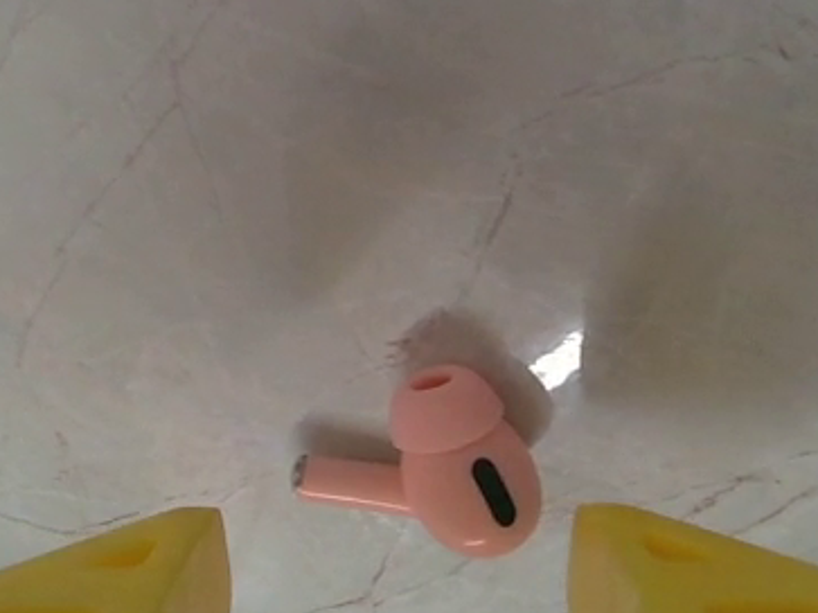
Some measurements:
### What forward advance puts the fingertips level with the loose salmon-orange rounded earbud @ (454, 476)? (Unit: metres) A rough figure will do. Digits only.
0.01

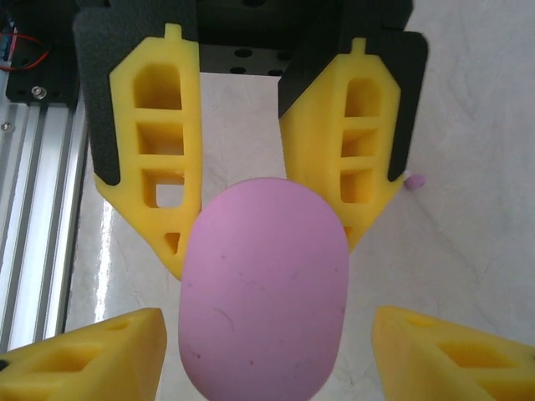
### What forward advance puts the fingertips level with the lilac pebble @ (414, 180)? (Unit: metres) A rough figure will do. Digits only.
0.28

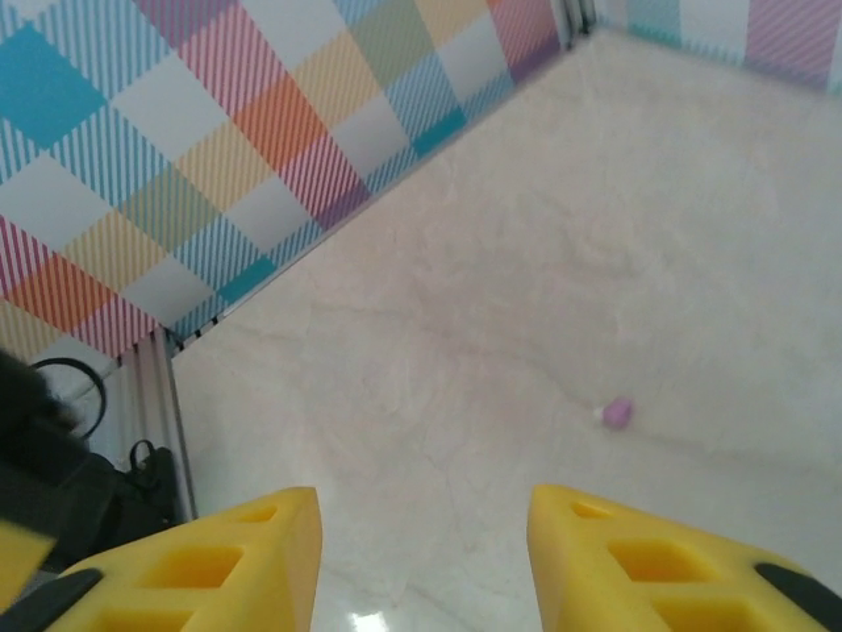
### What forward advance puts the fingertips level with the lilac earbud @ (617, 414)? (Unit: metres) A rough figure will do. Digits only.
0.24

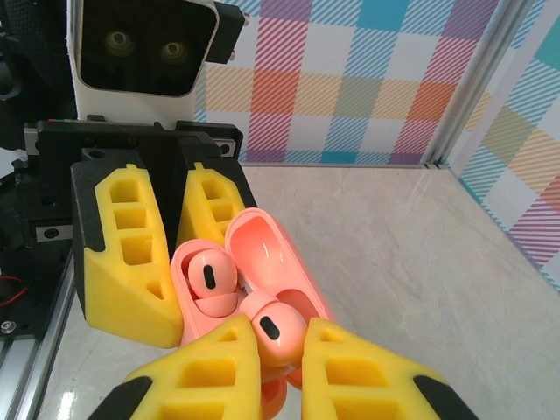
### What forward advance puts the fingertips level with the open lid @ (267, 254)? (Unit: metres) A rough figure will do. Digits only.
0.03

